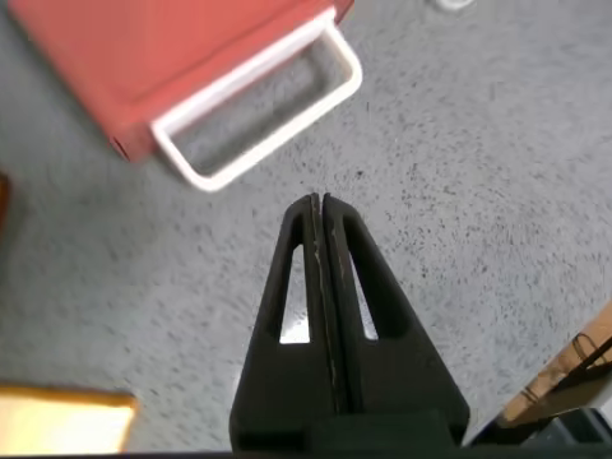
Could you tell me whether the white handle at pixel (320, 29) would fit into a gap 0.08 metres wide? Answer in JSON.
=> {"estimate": true}
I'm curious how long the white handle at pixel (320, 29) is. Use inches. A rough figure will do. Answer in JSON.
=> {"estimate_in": 6}
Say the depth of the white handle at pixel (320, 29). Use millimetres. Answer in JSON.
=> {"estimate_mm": 286}
